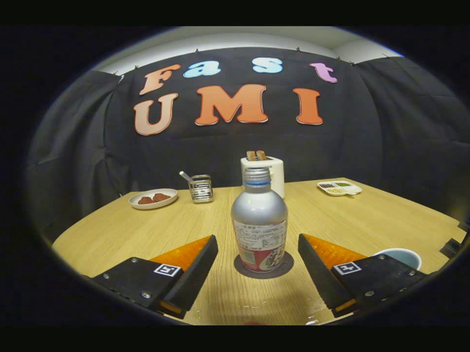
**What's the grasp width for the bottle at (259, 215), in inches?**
It measures about 2.4 in.

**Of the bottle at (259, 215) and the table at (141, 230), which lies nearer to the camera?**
The bottle.

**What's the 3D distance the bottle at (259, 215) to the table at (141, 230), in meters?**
Around 0.340 m, point to point.

